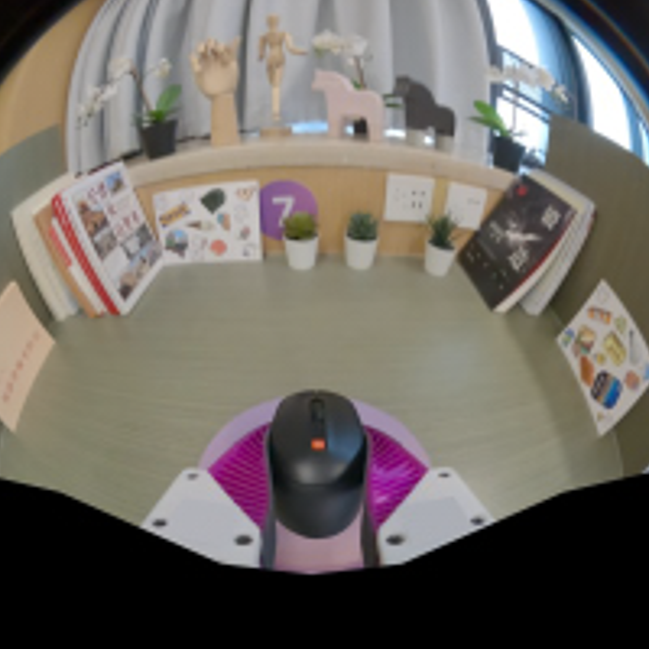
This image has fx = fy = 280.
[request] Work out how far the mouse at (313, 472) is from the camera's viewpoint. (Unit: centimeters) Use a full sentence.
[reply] The distance between the lens and the mouse at (313, 472) is 11.0 centimeters.
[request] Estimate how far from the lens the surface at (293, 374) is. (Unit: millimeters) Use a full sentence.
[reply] From the viewpoint of this photo, the surface at (293, 374) is 332 millimeters away.
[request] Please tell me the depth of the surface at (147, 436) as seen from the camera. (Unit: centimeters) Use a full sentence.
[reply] Looking through the camera, the surface at (147, 436) is about 25.5 centimeters away.
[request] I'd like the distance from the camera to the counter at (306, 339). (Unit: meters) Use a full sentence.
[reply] The counter at (306, 339) sits 0.375 meters from the camera.
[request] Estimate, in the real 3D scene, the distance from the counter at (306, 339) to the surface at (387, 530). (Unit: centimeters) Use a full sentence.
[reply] The distance of the counter at (306, 339) from the surface at (387, 530) is about 31.4 centimeters.
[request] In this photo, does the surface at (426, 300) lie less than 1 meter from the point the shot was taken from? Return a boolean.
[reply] true
